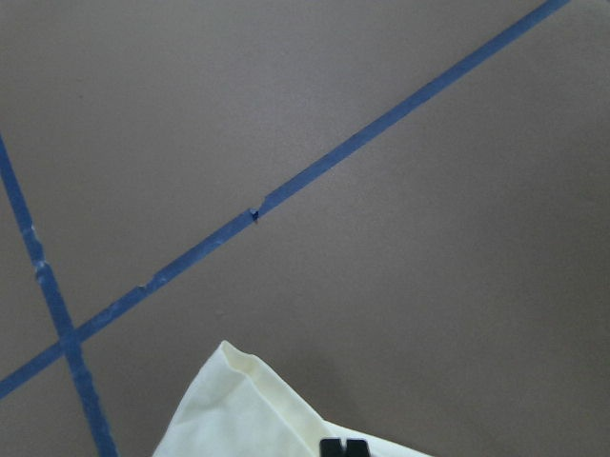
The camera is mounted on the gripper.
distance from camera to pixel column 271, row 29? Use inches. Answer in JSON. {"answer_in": 13.3}
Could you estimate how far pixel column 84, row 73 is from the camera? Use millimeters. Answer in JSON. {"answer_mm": 362}
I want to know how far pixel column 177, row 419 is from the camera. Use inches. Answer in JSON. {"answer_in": 8.2}
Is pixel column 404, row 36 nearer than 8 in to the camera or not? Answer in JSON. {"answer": false}
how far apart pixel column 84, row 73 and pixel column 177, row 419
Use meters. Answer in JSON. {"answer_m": 0.292}
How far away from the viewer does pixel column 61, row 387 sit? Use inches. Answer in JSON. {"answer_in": 9.3}
